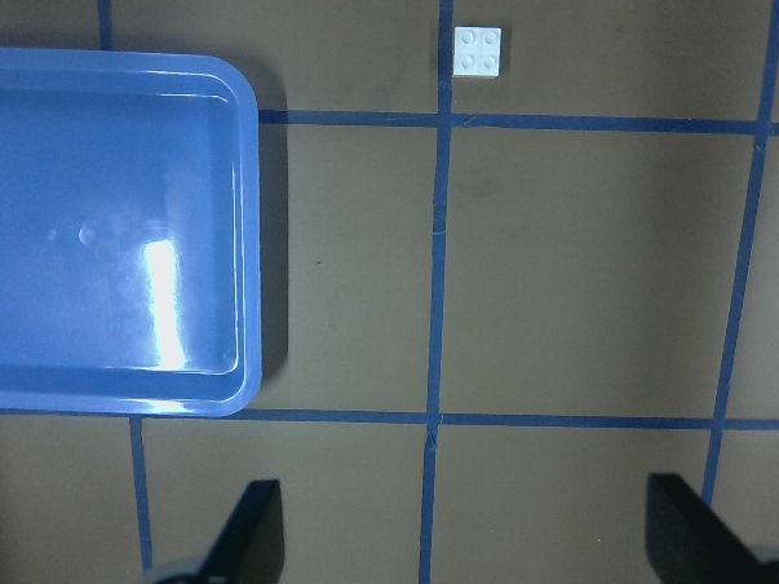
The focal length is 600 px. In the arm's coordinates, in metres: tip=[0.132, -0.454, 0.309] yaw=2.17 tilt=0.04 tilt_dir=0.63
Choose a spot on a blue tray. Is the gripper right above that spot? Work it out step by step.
Blue tray: at (131, 279)
Going straight down, the gripper lands at: (431, 285)
Gap right in the picture ≈ -0.233 m
Gap up in the picture ≈ 0.009 m
Picture right, in the arm's axes = (cos(yaw), sin(yaw)) = (cos(2.17), sin(2.17)) = (-0.564, 0.826)
Picture up, in the arm's axes = (-sin(yaw), cos(yaw)) = (-0.826, -0.564)
Move = gap right · picture right + gap up · picture up = -0.233 · (-0.564, 0.826) + 0.009 · (-0.826, -0.564) = (0.124, -0.198) m
Target = tip + move = (0.132, -0.454) + (0.124, -0.198) = (0.256, -0.652) m
Distance to move = √(0.124² + (-0.198)²) = 0.234 m
Lined up (within 0.02 m)? 0.234 ≥ 0.02, so no
